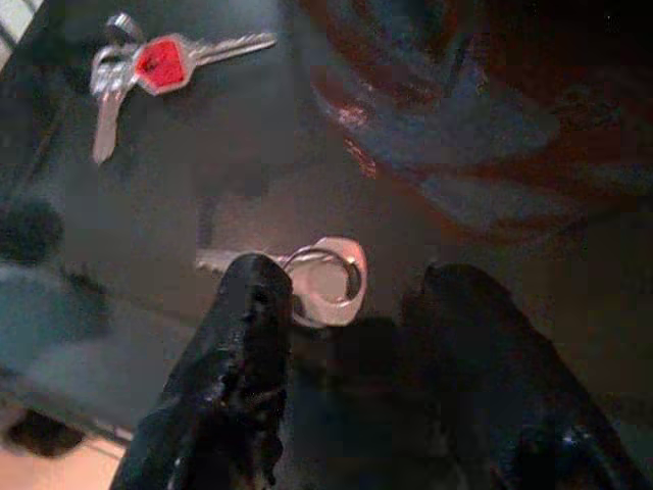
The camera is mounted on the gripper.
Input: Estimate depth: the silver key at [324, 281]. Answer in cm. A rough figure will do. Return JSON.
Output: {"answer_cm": 12}
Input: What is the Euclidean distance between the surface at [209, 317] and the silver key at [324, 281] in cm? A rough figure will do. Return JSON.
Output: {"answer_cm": 5}
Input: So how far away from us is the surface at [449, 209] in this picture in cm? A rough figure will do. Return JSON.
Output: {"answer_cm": 12}
